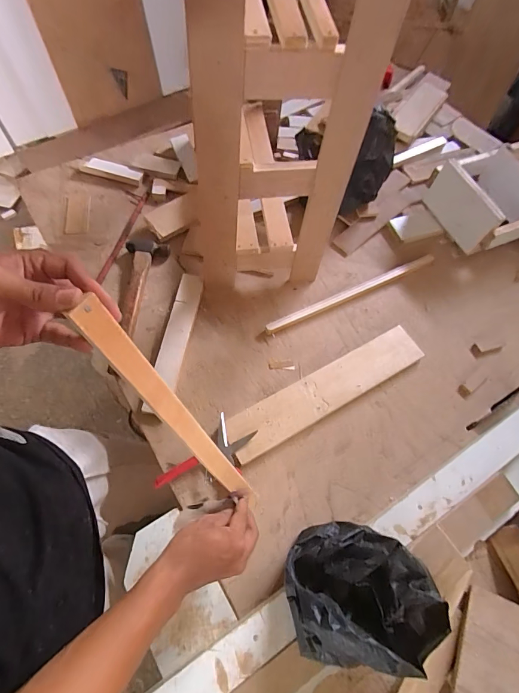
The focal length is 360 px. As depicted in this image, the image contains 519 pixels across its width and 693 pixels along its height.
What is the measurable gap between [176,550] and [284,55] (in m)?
0.587

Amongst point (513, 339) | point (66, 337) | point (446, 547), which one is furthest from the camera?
point (513, 339)

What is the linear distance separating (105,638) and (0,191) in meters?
2.181

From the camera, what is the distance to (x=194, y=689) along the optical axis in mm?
430

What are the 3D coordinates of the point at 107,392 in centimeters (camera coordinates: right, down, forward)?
(-59.3, 18.0, 139.1)

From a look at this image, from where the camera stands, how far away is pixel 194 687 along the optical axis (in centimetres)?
43.1

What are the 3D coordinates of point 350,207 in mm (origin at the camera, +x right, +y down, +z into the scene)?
(213, -326, 878)

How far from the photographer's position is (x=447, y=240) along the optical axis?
2.880 feet

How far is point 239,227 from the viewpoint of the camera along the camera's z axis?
71.8 centimetres

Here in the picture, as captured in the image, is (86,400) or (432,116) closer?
(432,116)

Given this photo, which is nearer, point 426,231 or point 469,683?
point 469,683

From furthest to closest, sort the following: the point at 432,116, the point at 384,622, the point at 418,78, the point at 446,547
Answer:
1. the point at 418,78
2. the point at 432,116
3. the point at 446,547
4. the point at 384,622

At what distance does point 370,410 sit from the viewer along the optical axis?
26.14 inches

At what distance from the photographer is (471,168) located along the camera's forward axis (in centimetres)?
90.2

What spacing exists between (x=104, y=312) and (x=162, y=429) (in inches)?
14.16

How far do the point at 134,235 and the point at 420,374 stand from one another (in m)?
0.673

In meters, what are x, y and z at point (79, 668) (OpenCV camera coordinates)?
(-0.172, 0.307, 0.327)

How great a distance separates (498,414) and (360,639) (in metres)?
0.476

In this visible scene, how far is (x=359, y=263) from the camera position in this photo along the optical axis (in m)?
0.844

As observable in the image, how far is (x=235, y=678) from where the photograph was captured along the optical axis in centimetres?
44.0

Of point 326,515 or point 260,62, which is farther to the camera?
point 326,515

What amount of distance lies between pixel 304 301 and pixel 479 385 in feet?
1.266

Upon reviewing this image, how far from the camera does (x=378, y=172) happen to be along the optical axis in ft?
2.687
